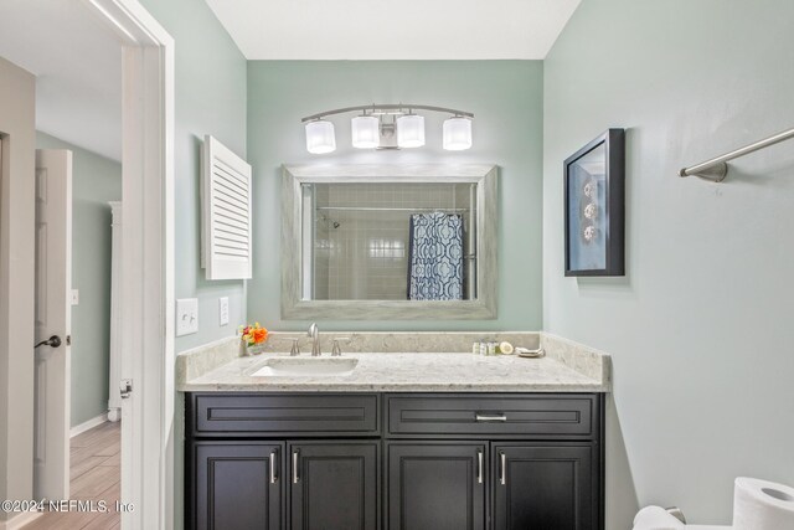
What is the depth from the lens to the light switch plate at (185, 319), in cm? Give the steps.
Edges: (187, 297), (187, 335)
Real span parallel to the image plane ≈ 14.0 cm
Span in pixels = 335 − 297 = 38 px
Focal length ≈ 440 px
Depth = focal length × real span ÷ span in pixels = 440 × 14.0 ÷ 38 = 162.1 cm
